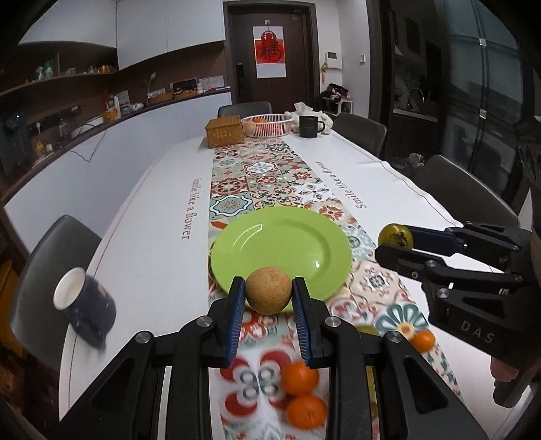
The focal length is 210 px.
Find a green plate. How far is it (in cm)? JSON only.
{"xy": [297, 240], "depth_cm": 35.1}
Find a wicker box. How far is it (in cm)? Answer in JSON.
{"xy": [224, 130], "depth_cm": 78.6}
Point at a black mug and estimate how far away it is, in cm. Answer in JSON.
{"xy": [308, 130], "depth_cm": 82.6}
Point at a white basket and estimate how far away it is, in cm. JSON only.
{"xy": [277, 126], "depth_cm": 84.1}
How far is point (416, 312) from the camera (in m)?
0.224
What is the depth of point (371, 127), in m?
0.715
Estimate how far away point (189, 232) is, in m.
0.396
